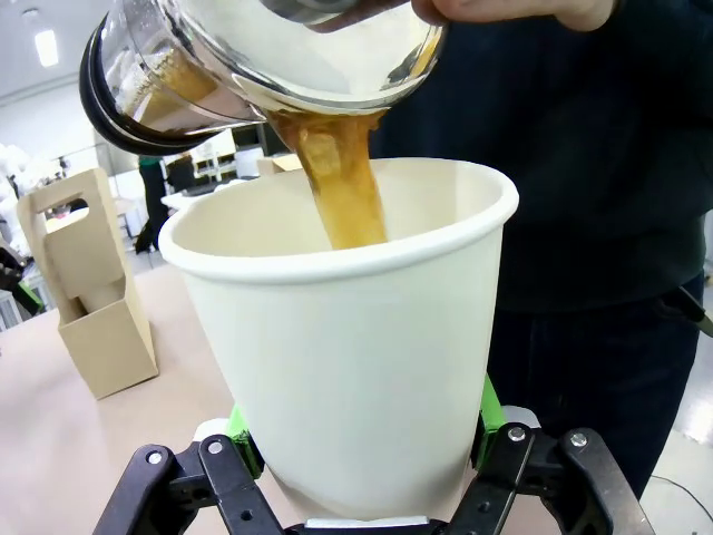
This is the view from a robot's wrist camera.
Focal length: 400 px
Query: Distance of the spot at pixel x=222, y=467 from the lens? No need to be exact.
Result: 9cm
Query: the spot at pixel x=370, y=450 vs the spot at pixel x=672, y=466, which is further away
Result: The spot at pixel x=672, y=466
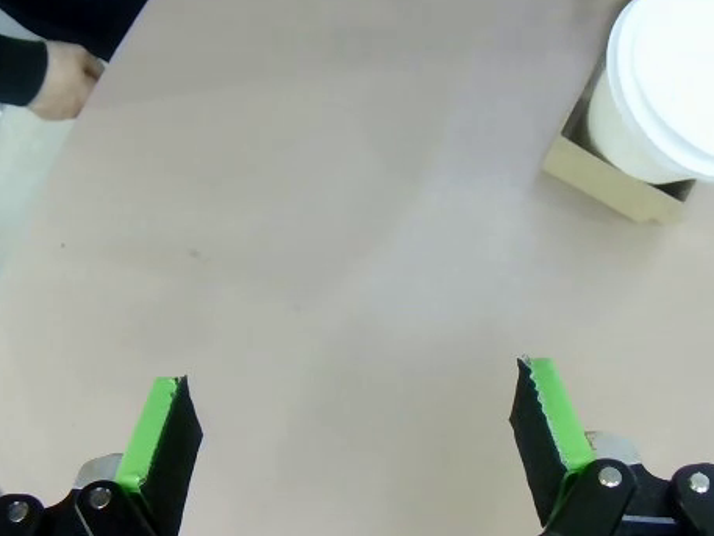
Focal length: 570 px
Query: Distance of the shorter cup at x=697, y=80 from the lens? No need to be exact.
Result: 20cm
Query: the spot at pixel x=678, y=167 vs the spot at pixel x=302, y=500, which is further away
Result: The spot at pixel x=302, y=500
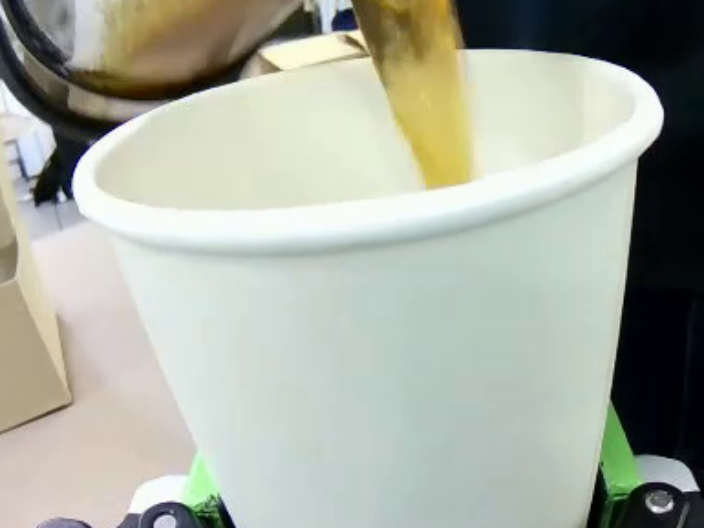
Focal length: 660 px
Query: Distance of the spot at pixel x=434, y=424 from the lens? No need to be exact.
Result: 7cm
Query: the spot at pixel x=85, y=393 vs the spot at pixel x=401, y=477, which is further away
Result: The spot at pixel x=85, y=393
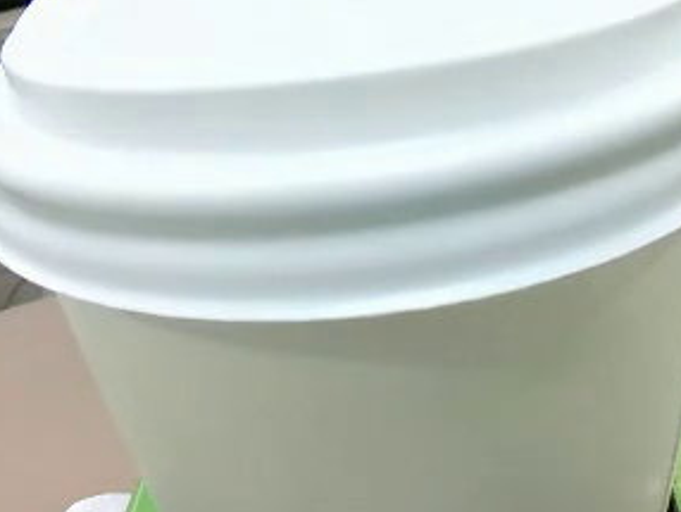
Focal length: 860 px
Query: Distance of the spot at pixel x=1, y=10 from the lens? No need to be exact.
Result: 188cm
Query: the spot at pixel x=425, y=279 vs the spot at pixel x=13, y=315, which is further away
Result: The spot at pixel x=13, y=315
